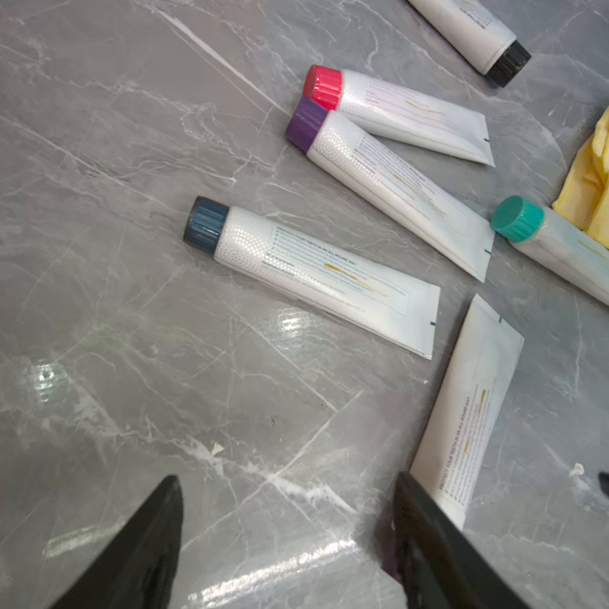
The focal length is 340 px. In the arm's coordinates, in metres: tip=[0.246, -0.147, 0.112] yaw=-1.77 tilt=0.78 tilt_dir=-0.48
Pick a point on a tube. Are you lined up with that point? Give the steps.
Tube: pixel (380, 299)
Where the gripper would land, going straight down: (244, 447)
Gap right in the picture: about 0.077 m
Gap up in the picture: about 0.079 m
Picture right, in the arm's axes = (cos(yaw), sin(yaw)) = (cos(-1.77), sin(-1.77)) = (-0.198, -0.980)
Picture up, in the arm's axes = (-sin(yaw), cos(yaw)) = (0.980, -0.198)
Move = gap right * picture right + gap up * picture up = 0.077 * (-0.198, -0.980) + 0.079 * (0.980, -0.198) = (0.062, -0.091) m
New position = tip + move = (0.246, -0.147) + (0.062, -0.091) = (0.308, -0.238) m
Length of the move = sqrt(0.062^2 + (-0.091)^2) = 0.110 m
Lined up (within 0.02 m)? 0.110 >= 0.02, so no
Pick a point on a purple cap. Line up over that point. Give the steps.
Purple cap: pixel (302, 130)
Where the gripper would land, going straight down: (244, 447)
Gap right in the picture: about 0.027 m
Gap up in the picture: about 0.177 m
Picture right, in the arm's axes = (cos(yaw), sin(yaw)) = (cos(-1.77), sin(-1.77)) = (-0.198, -0.980)
Picture up, in the arm's axes = (-sin(yaw), cos(yaw)) = (0.980, -0.198)
Move = gap right * picture right + gap up * picture up = 0.027 * (-0.198, -0.980) + 0.177 * (0.980, -0.198) = (0.168, -0.062) m
New position = tip + move = (0.246, -0.147) + (0.168, -0.062) = (0.414, -0.209) m
Length of the move = sqrt(0.168^2 + (-0.062)^2) = 0.179 m
Lined up already (within 0.02 m)? 0.179 >= 0.02, so no
